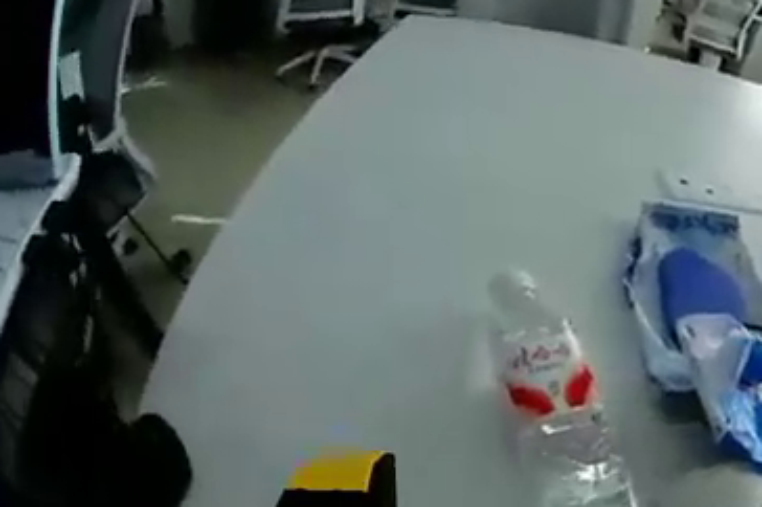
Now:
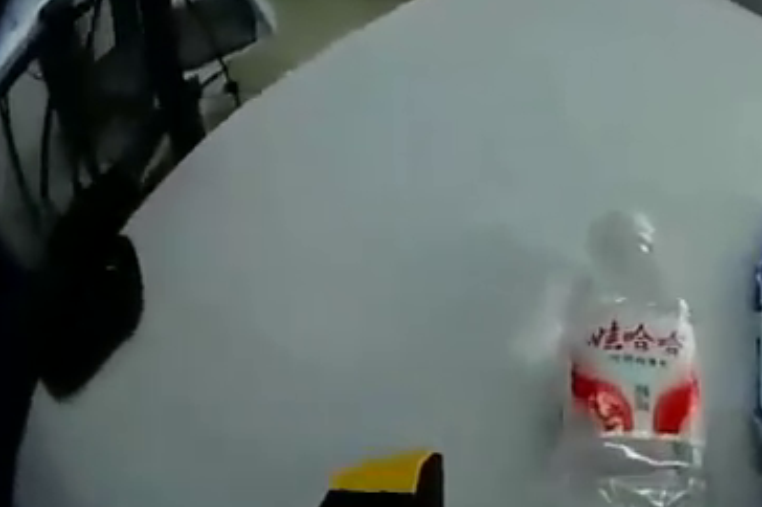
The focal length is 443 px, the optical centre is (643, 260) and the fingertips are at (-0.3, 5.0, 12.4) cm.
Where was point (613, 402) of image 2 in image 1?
[538, 398]
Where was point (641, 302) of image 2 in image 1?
[536, 330]
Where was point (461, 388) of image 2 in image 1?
[435, 427]
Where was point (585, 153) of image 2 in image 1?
[470, 225]
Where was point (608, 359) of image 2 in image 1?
[527, 373]
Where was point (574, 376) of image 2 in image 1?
[510, 390]
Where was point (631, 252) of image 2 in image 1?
[520, 299]
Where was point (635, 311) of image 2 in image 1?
[533, 337]
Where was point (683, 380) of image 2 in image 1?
[577, 370]
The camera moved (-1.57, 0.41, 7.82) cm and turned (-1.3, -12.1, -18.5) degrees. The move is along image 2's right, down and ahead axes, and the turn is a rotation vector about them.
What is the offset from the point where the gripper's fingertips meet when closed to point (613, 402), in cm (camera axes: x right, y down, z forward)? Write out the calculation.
Match in image 1: (538, 398)
Lens distortion: small
Without the rotation = (538, 398) rotated by (1.3, 12.1, 18.5) degrees = (597, 358)
Disparity in y = 358 − 402 = -44 px
Pixels from centre = 358 − 260 = 98 px
Depth = (focal length × move down − pixels from centre × move ahead) ÷ disparity = (443 × 0.41 − 98 × 7.82) ÷ (-44) = (181.63 − 766.36) ÷ (-44) = -584.73 ÷ (-44) = 13.3 cm
Right of the camera = (x − centre x) × depth ÷ focal length = (613 − 643) × 13.3 ÷ 443 = -0.9 cm
Down from the camera = (y − centre y) × depth ÷ focal length = (402 − 260) × 13.3 ÷ 443 = 4.3 cm
Offset = (right, down, depth) − fingertips = (-0.9, 4.3, 13.3) − (-0.3, 5.0, 12.4) = (-0.6, -0.7, 0.9) cm
Between the fingers? maybe
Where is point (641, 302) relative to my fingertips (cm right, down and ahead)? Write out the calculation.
Match in image 1: (536, 330)
Lens distortion: too large to triangulate
Estimated depth ≈ 16.0 cm
Right of the camera = (x − centre x) × depth ÷ focal length = (641 − 643) × 16.0 ÷ 443 = -0.1 cm
Down from the camera = (y − centre y) × depth ÷ focal length = (302 − 260) × 16.0 ÷ 443 = 1.5 cm
Offset = (right, down, depth) − fingertips = (-0.1, 1.5, 16.0) − (-0.3, 5.0, 12.4) = (0.2, -3.5, 3.6) cm
Between the fingers? no
